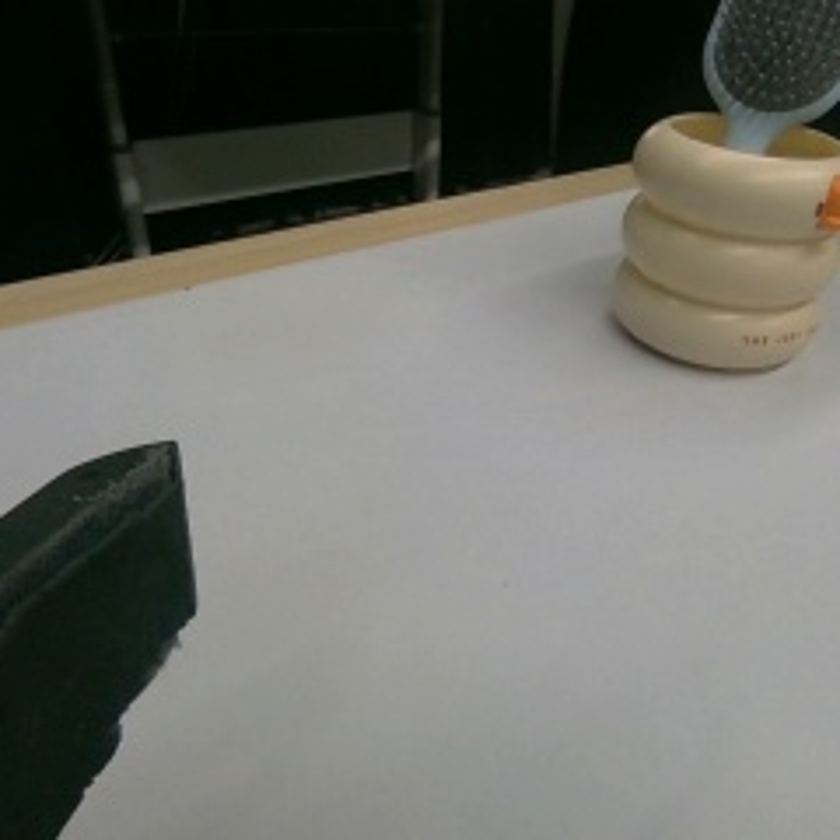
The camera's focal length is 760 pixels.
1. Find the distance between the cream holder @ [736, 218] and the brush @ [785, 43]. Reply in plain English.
They're about 3.4 in apart.
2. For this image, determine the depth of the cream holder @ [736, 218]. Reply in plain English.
Around 12.3 in.
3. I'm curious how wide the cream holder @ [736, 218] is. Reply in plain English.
3.7 in or so.
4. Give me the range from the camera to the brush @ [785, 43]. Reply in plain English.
I'd say 12.9 in.
